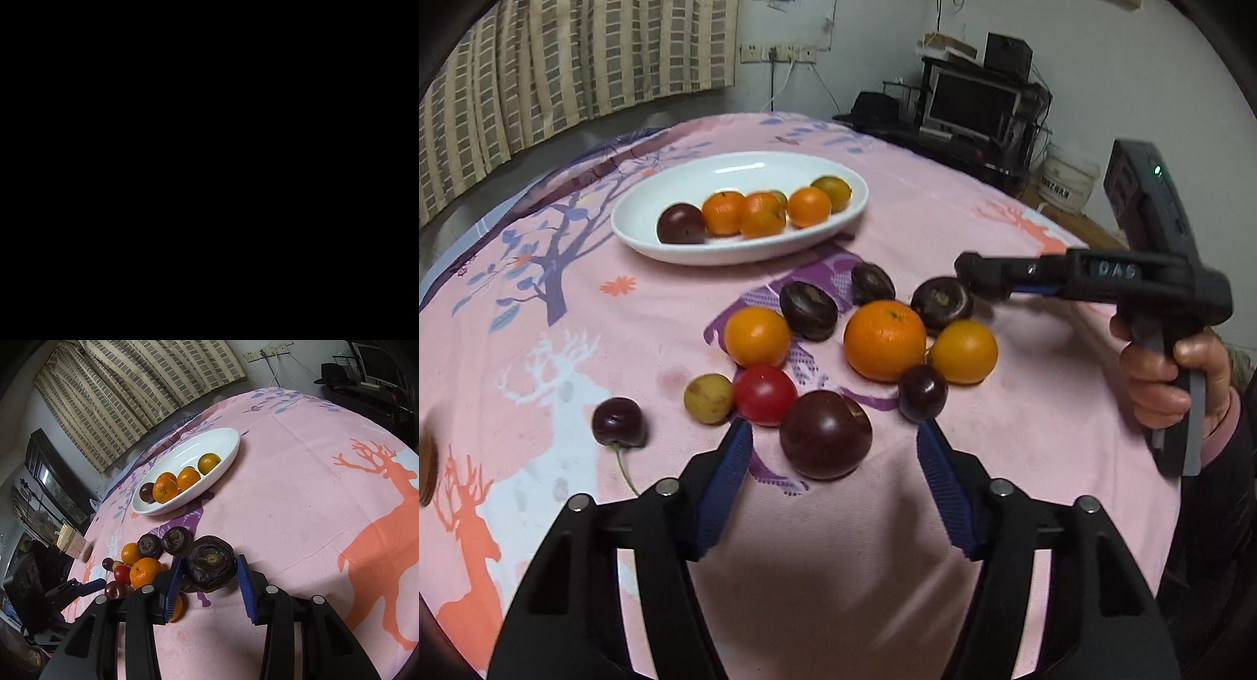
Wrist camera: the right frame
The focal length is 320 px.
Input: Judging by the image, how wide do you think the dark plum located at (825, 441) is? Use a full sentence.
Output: To fit around the dark plum located at (825, 441), the fingers should spread 1.5 inches.
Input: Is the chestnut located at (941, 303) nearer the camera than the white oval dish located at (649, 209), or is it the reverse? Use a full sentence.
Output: Checking the chestnut located at (941, 303) against the white oval dish located at (649, 209), the one with less depth is the chestnut.
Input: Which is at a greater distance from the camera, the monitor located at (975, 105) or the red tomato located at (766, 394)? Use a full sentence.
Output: Between the monitor located at (975, 105) and the red tomato located at (766, 394), the object deeper in the scene is the monitor.
